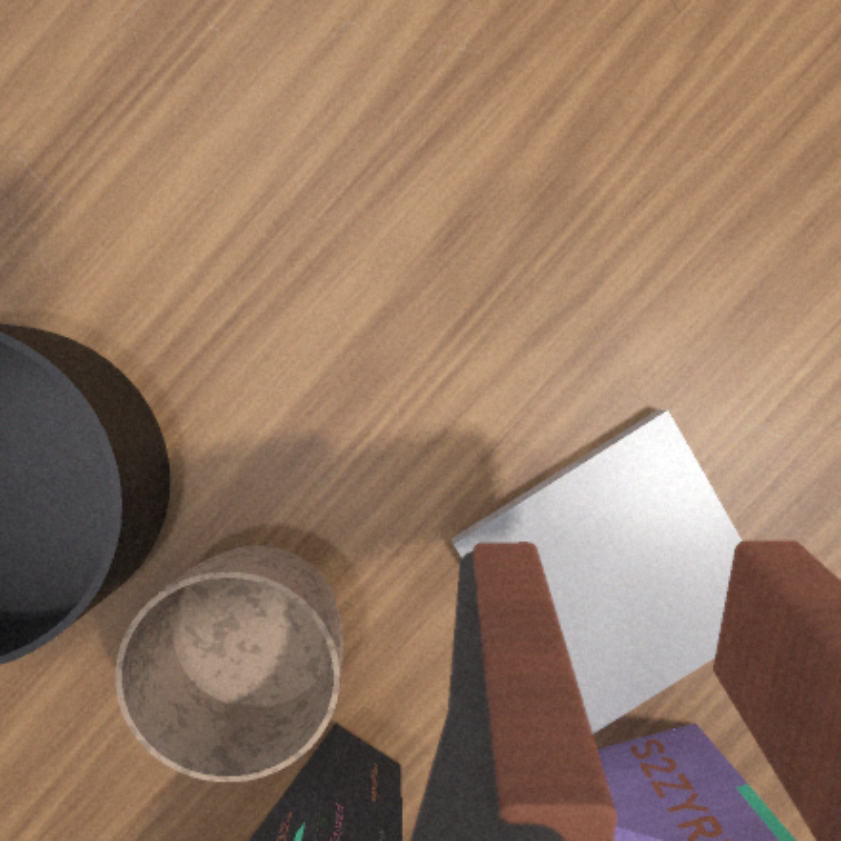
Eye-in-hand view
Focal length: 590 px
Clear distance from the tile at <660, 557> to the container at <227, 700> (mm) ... 29
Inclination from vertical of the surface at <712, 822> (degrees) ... 0
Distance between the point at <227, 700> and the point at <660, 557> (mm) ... 104
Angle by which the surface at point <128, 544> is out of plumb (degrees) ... 0
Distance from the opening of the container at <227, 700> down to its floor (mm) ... 21
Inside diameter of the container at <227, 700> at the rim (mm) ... 39
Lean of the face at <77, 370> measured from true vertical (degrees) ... 0
